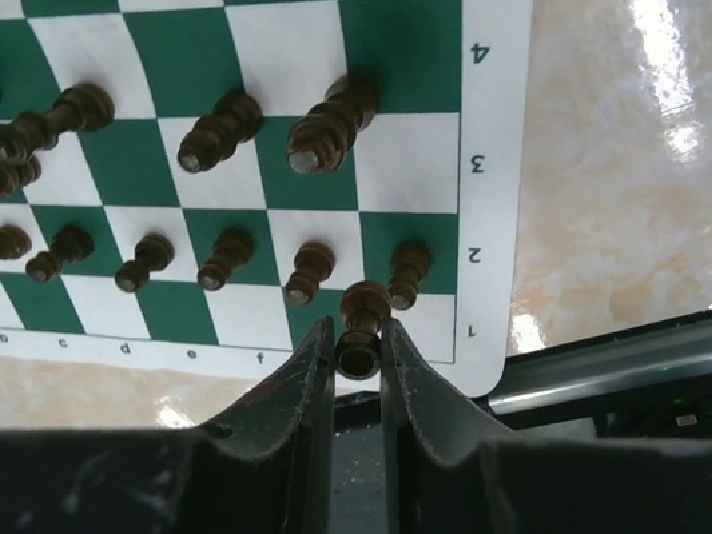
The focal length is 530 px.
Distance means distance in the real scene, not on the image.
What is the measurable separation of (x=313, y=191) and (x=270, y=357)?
0.306 ft

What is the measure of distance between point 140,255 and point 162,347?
6.6 centimetres

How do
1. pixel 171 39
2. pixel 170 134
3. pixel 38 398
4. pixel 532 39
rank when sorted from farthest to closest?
pixel 38 398, pixel 170 134, pixel 171 39, pixel 532 39

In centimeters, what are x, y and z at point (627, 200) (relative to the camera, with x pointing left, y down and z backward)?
(-9.4, -2.3, -17.6)

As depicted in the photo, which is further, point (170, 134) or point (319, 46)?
point (170, 134)

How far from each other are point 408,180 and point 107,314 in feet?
0.548

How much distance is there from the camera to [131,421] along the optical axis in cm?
30.9

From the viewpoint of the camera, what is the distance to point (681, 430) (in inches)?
7.78

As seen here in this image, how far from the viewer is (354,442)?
0.901 ft

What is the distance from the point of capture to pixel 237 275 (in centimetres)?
23.0

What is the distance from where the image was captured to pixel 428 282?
0.210 m

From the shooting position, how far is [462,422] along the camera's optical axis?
7.7 cm

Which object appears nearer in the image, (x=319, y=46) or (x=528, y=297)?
(x=319, y=46)

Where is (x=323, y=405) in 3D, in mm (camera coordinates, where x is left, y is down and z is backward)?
(5, 24, -91)

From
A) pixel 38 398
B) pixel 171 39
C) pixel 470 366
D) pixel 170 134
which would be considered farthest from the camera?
pixel 38 398

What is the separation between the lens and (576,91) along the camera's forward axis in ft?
0.527

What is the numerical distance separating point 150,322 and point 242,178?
99mm

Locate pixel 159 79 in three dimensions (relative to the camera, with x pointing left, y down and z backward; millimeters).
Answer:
(70, -67, -186)

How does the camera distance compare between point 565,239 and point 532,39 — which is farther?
point 565,239

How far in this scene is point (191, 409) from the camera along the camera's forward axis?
291mm

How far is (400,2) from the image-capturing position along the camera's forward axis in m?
0.155

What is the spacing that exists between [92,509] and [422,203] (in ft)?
0.556

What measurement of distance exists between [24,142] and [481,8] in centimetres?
14.4
